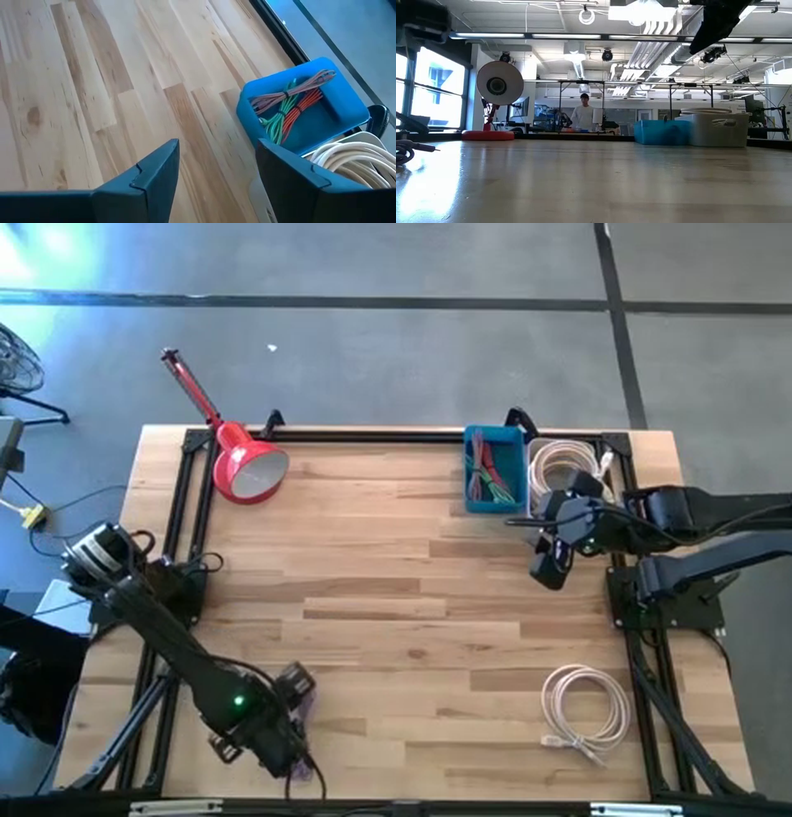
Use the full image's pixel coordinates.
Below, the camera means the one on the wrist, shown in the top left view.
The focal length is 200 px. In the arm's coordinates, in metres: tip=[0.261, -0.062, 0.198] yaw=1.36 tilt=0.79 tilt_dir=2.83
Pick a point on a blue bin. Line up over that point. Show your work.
Blue bin: pixel (297, 106)
Going straight down, the gripper lands at: (193, 182)
Error right in the picture ≈ 0.178 m
Error up in the picture ≈ 0.128 m
Picture right, in the arm's axes = (cos(yaw), sin(yaw)) = (cos(1.36), sin(1.36)) = (0.209, 0.978)
Picture up, in the arm's axes = (-sin(yaw), cos(yaw)) = (-0.978, 0.209)
Move = error right · picture right + error up · picture up = 0.178 · (0.209, 0.978) + 0.128 · (-0.978, 0.209) = (-0.088, 0.201) m
New position = tip + move = (0.261, -0.062) + (-0.088, 0.201) = (0.173, 0.139) m
Distance to move = √((-0.088)² + 0.201²) = 0.219 m
Lined up before moving (within 0.02 m)? 0.219 ≥ 0.02, so no
